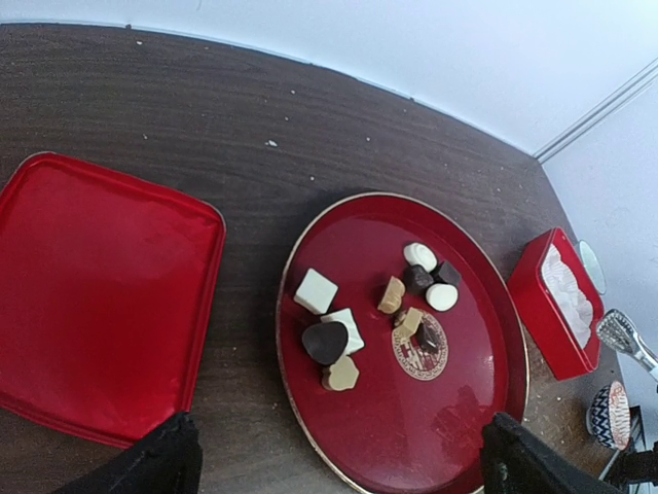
The red lid @ x=93, y=298 is how far from the chocolates @ x=325, y=342? (in inches) A rough figure will do. Say it as you would aloud.

seven inches

Let me know whether the chocolates @ x=325, y=342 exceeds 2.7 inches in width. Write 1 for yes and 0 for no.

0

